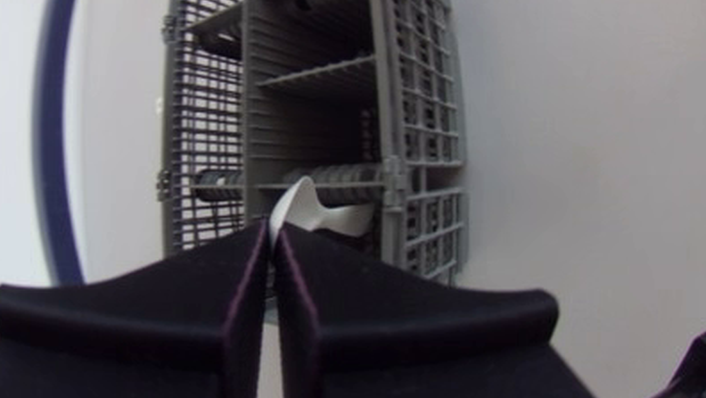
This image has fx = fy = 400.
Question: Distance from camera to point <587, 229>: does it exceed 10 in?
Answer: No.

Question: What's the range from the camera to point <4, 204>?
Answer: Maybe 0.458 m.

